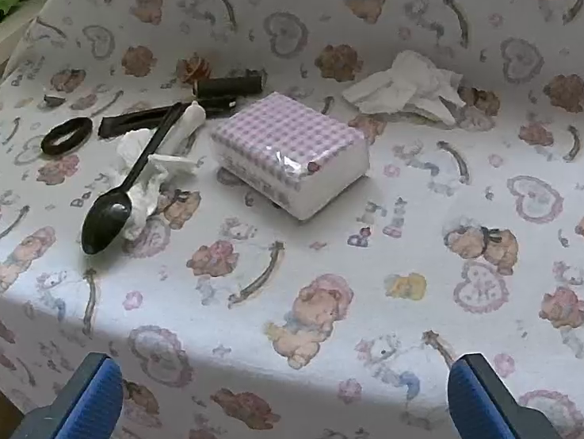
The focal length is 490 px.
Side to side, the width of the lilac checked tissue pack at pixel column 290, row 158 is about 5.4 cm.
Going straight from the lilac checked tissue pack at pixel column 290, row 158 to the crumpled white tissue at pixel column 154, row 176 covers 8.2 cm.
